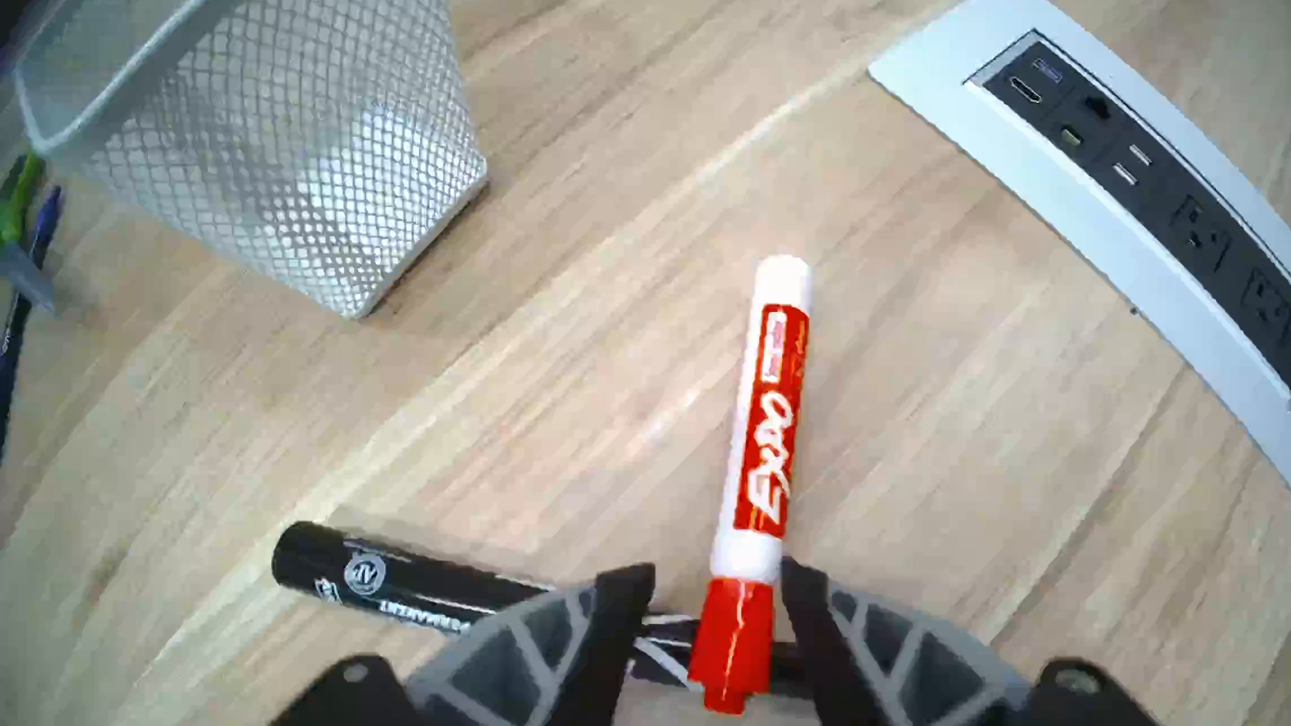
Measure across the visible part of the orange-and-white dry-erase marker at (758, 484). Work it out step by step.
Actual size ≈ 1.6 cm
Endpoints: (725, 481), (790, 488)
Size in pixels = √((790 − 725)² + (488 − 481)²) = 65 px
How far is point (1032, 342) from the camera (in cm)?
17.4
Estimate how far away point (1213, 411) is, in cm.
17.2
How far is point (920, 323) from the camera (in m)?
0.174
